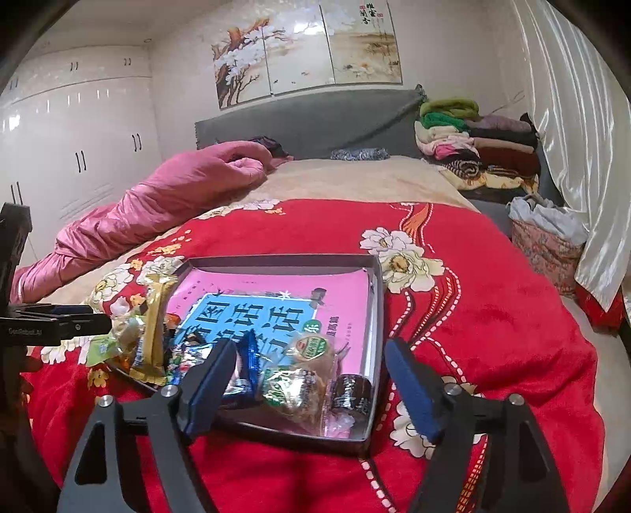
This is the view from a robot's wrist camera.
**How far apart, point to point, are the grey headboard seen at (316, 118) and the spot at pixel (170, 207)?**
About 157.7cm

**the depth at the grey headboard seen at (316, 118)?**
About 172.7cm

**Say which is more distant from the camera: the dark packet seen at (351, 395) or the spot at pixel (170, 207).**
The spot at pixel (170, 207)

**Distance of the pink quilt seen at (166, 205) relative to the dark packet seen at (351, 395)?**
About 81.9cm

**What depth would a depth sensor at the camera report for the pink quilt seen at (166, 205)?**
About 69.1cm

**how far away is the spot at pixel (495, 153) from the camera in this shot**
About 107.7cm

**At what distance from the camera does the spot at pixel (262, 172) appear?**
About 114.6cm

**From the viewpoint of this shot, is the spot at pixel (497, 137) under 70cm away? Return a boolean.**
False

